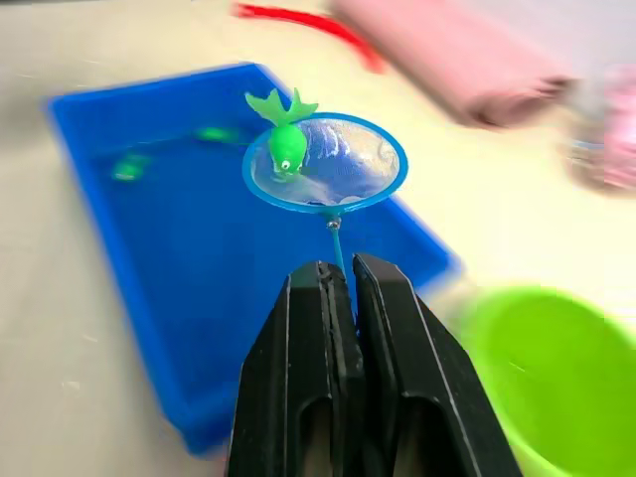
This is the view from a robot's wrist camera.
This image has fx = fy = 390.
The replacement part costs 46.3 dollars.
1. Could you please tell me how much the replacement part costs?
The replacement part costs 46.3 dollars.
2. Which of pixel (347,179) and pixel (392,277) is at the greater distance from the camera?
When pixel (347,179) and pixel (392,277) are compared by camera distance, the farther is pixel (347,179).
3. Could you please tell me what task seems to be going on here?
The gripper seems to be scooping up toy fish with a small net.
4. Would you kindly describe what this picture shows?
A black gripper holds a small blue-rimmed net with a green fish toy in it above a blue tray, with a bright green container, a pink roll of material and a red strip nearby.
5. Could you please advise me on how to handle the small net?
Hold its handle and keep it level.
